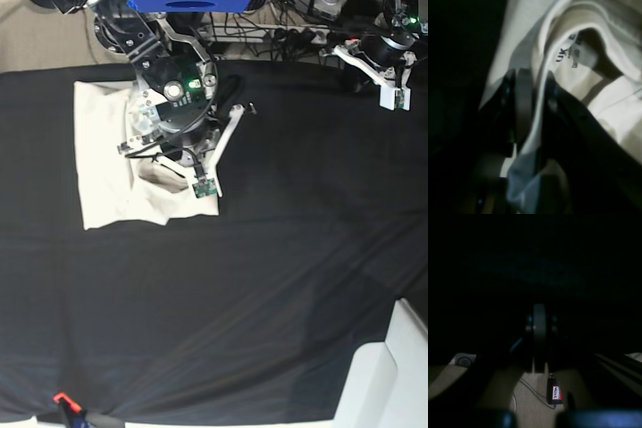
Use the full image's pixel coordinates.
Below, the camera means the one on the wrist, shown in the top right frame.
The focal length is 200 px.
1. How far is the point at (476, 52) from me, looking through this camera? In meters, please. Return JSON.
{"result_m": 0.160}
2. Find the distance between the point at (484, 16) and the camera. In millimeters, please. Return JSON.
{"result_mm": 154}
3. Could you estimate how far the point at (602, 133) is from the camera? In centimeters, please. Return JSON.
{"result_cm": 7.2}
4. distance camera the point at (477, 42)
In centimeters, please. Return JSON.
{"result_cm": 15.8}
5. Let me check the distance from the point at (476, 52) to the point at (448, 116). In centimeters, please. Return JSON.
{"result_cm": 5.9}
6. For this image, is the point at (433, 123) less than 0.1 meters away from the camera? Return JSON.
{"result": false}
